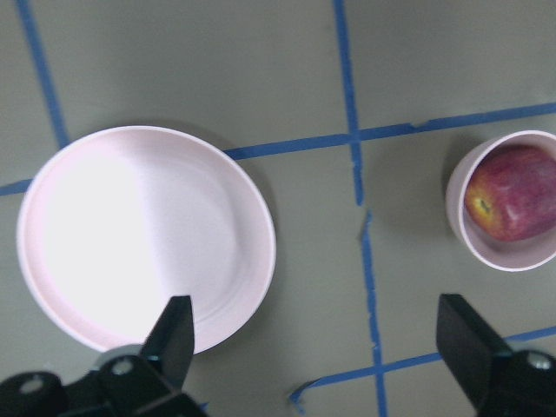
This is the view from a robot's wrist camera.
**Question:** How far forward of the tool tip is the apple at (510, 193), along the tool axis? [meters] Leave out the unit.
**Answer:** 0.177

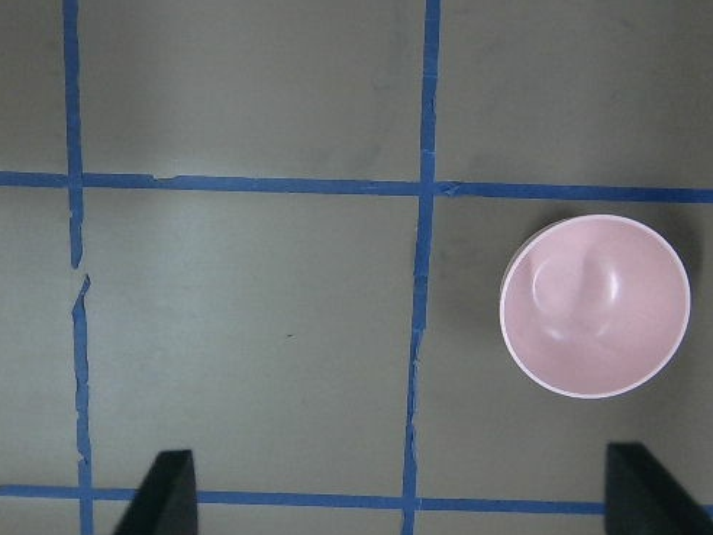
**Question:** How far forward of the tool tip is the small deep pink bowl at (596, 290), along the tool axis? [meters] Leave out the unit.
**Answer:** 0.313

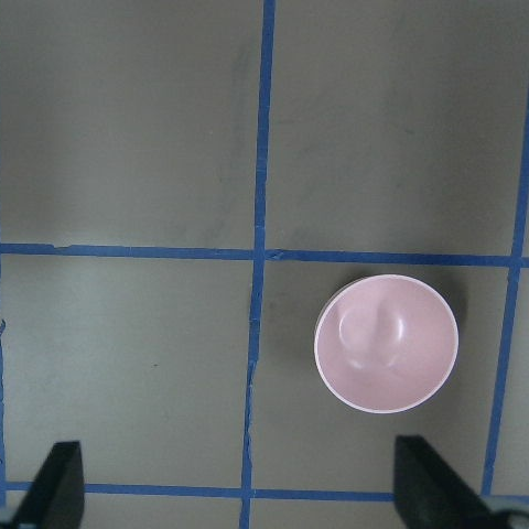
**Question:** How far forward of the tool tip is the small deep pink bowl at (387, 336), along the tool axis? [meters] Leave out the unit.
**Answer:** 0.314

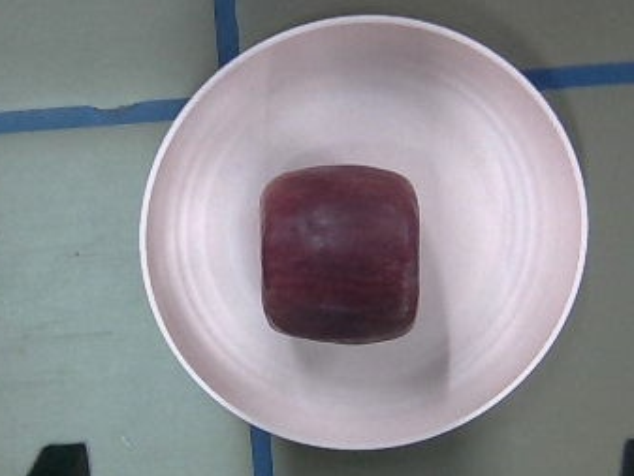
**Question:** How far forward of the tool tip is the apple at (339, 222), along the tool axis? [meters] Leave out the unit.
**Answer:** 0.182

